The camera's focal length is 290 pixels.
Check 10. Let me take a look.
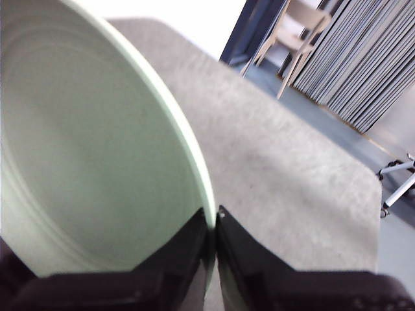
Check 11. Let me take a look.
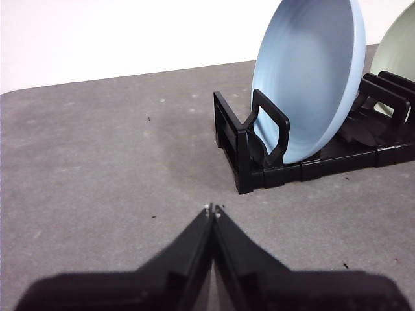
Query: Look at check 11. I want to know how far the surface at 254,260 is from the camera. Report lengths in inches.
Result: 3.3in
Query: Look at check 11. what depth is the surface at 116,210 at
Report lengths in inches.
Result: 12.5in
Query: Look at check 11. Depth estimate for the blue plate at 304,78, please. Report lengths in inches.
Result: 13.5in
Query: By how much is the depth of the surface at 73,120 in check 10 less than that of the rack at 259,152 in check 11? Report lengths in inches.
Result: 7.9in
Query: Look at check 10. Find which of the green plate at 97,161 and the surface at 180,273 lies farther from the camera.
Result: the green plate at 97,161
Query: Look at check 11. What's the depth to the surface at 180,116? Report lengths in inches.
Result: 20.0in
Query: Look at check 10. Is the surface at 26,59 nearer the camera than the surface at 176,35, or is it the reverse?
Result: the surface at 26,59
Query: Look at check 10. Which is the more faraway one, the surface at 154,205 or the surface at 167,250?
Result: the surface at 154,205
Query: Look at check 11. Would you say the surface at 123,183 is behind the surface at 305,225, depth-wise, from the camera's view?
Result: yes
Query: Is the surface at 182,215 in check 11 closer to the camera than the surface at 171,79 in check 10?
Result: yes
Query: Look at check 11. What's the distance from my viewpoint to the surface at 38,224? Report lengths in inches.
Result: 12.1in
